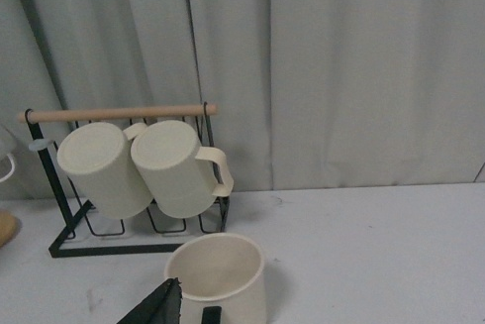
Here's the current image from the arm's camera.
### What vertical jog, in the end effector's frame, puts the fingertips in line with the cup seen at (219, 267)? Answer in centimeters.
21.9 cm down

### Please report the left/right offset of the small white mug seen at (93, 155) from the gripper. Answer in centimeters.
22.5 cm left

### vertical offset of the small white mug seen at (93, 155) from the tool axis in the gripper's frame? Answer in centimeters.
10.8 cm down

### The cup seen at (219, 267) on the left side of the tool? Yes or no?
yes

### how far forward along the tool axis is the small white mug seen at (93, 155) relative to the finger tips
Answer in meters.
0.311 m

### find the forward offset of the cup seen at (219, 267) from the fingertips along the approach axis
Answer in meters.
0.258 m

